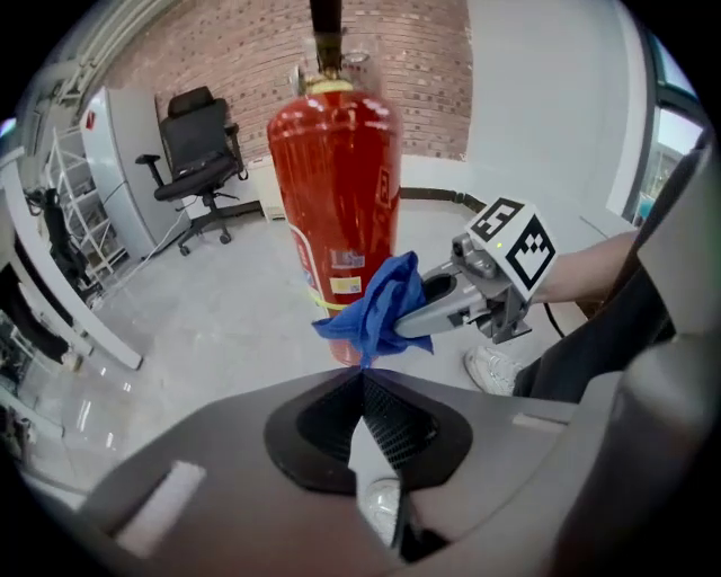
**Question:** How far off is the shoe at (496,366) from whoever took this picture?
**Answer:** 11.3 inches

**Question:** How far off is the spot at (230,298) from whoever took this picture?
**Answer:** 20.4 inches

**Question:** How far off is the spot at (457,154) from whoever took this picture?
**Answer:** 41.4 inches

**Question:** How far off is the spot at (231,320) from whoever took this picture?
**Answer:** 17.6 inches

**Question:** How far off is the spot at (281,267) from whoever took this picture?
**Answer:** 24.9 inches

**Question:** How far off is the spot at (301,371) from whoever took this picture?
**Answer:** 13.4 inches

